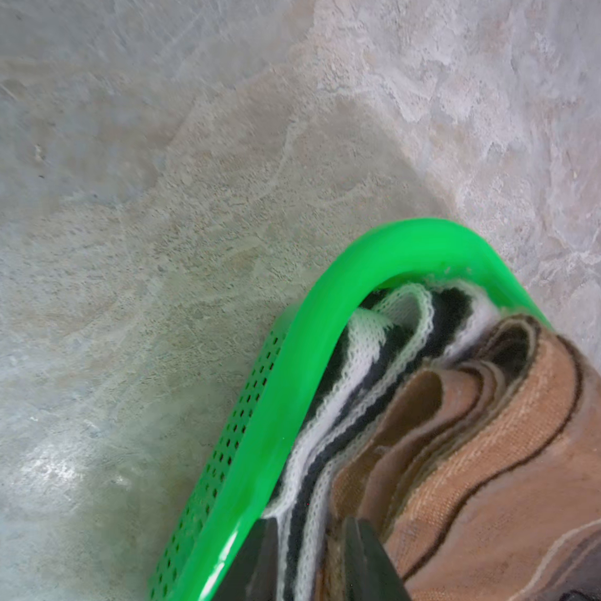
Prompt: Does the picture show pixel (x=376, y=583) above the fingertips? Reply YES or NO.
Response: NO.

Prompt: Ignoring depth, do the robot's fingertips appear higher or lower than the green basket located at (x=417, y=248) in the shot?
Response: Lower.

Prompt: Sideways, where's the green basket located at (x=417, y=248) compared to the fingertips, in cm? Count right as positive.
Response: 4.0

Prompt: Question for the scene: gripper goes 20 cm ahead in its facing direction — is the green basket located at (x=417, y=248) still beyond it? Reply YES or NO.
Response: NO.

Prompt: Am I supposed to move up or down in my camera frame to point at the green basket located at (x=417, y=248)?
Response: up

